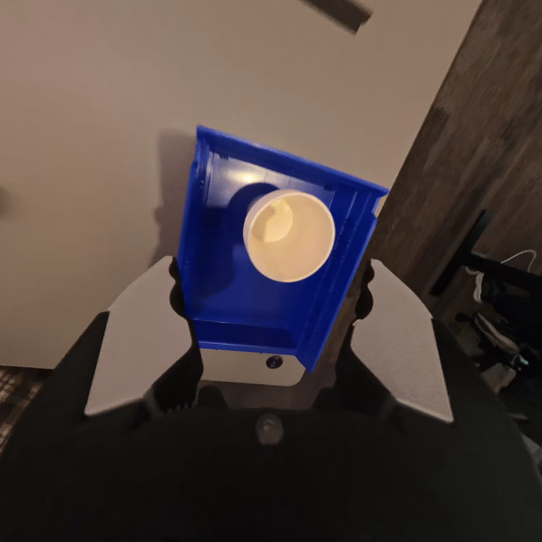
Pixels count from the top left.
How far off is the spot at 266,391 from whoever took this picture, in centimeters? Digits only.
Answer:
155.0
Of the two, the spot at 371,379 and the spot at 44,91, which is closest to the camera?
Answer:
spot at 371,379
Between the spot at 21,257 and the spot at 280,404, how much farther out is the latter, in centimeters? Digits only.
Answer:
124.0
Guess how far the spot at 297,289 is from the lens. Give it in centimeters. Digits only.
Answer:
40.5
